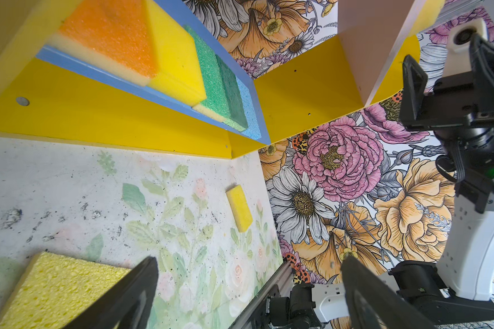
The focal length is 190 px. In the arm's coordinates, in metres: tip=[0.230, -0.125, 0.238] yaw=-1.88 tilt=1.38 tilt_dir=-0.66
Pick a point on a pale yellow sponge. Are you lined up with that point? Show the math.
Pale yellow sponge: pixel (62, 284)
Spot straight below the gripper: (40, 301)
Gap right in the picture ≈ 0.009 m
Gap up in the picture ≈ 0.014 m
Picture right, in the arm's axes = (cos(yaw), sin(yaw)) = (cos(-1.88), sin(-1.88)) = (-0.304, -0.953)
Picture up, in the arm's axes = (-sin(yaw), cos(yaw)) = (0.953, -0.304)
Move = gap right · picture right + gap up · picture up = 0.009 · (-0.304, -0.953) + 0.014 · (0.953, -0.304) = (0.011, -0.013) m
Goal = tip + move = (0.230, -0.125) + (0.011, -0.013) = (0.241, -0.138) m
Distance to move = √(0.011² + (-0.013)²) = 0.017 m
Lined up (within 0.02 m)? 0.017 < 0.02, so yes
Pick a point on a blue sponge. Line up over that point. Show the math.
Blue sponge: pixel (251, 132)
Spot straight below the gripper: (40, 301)
Gap right in the picture ≈ 0.139 m
Gap up in the picture ≈ 0.271 m
Picture right, in the arm's axes = (cos(yaw), sin(yaw)) = (cos(-1.88), sin(-1.88)) = (-0.304, -0.953)
Picture up, in the arm's axes = (-sin(yaw), cos(yaw)) = (0.953, -0.304)
Move = gap right · picture right + gap up · picture up = 0.139 · (-0.304, -0.953) + 0.271 · (0.953, -0.304) = (0.216, -0.215) m
Goal = tip + move = (0.230, -0.125) + (0.216, -0.215) = (0.446, -0.340) m
Distance to move = √(0.216² + (-0.215)²) = 0.305 m
Lined up before moving (within 0.02 m)? 0.305 ≥ 0.02, so no
